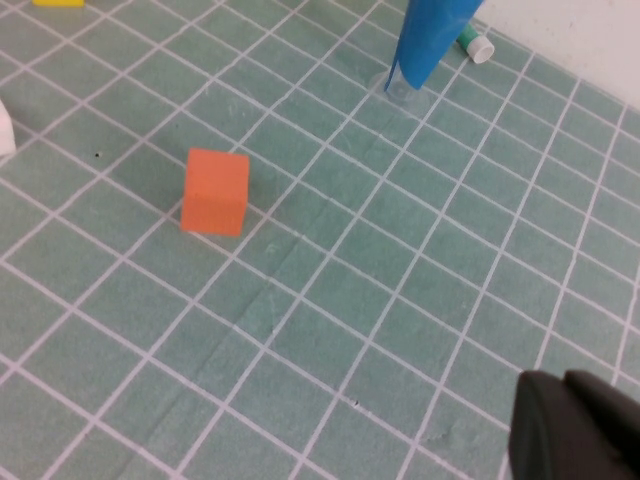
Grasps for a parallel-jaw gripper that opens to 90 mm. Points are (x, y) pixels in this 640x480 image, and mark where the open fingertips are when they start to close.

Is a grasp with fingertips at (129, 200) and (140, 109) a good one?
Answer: No

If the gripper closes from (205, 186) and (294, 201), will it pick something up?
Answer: No

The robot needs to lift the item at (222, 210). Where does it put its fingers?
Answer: [[165, 196], [257, 208]]

